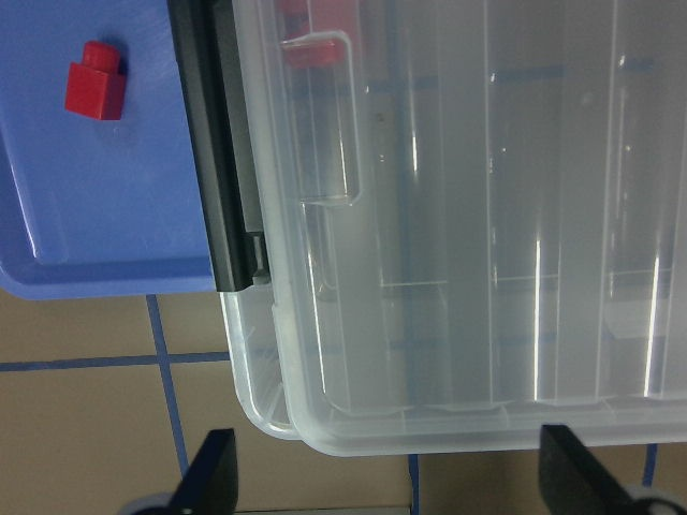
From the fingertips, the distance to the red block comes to 35.9 cm.
